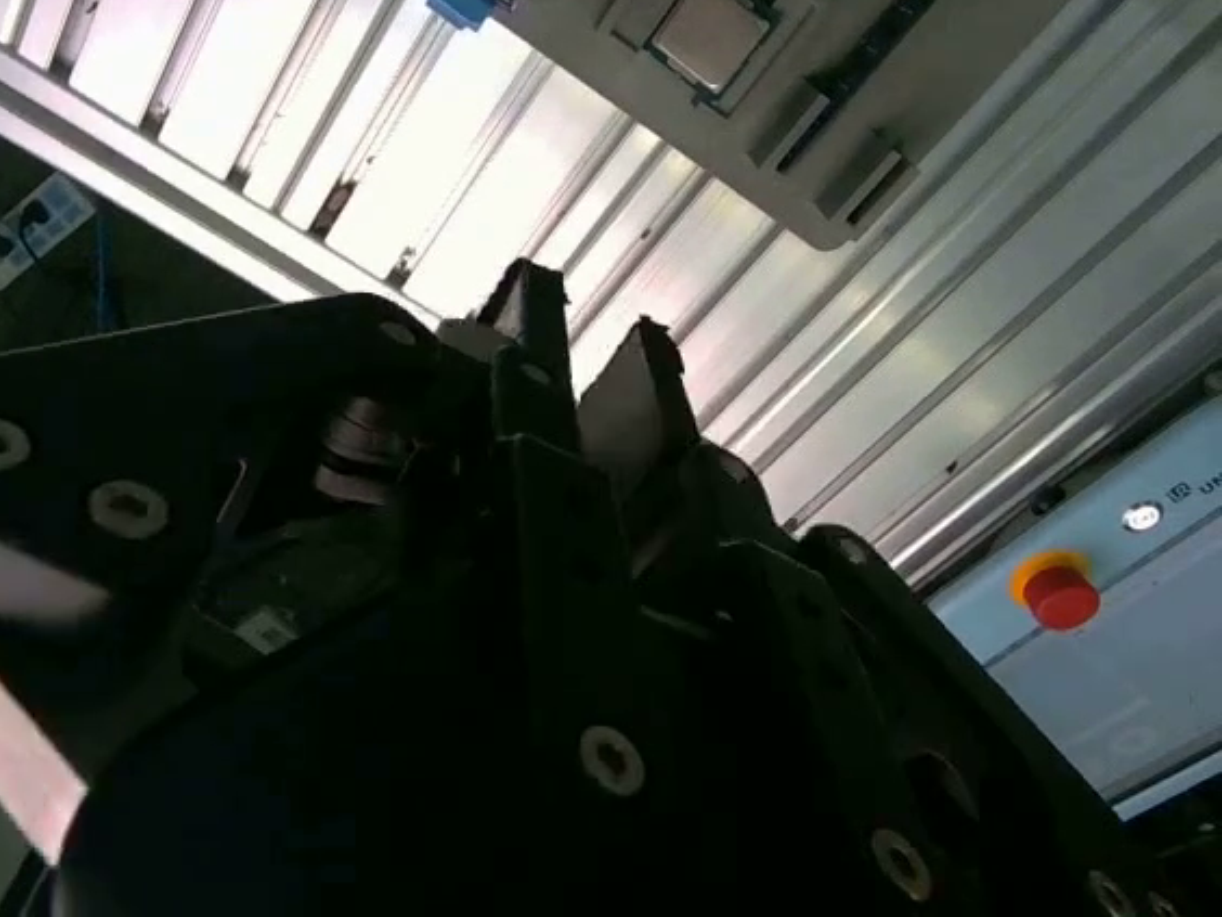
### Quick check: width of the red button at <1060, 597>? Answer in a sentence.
For the red button at <1060, 597>, the width is 3.0 cm.

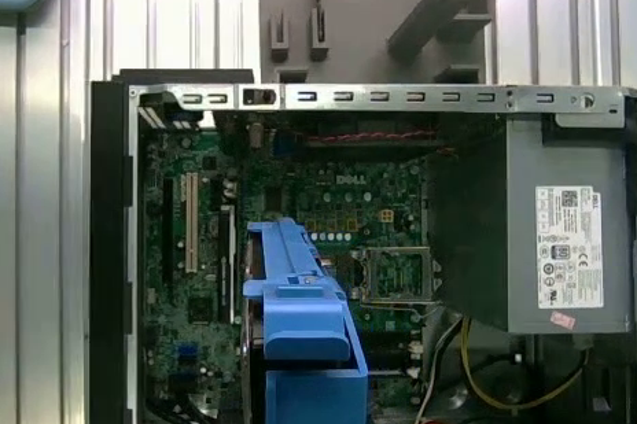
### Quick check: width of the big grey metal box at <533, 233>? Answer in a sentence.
For the big grey metal box at <533, 233>, the width is 14.5 cm.

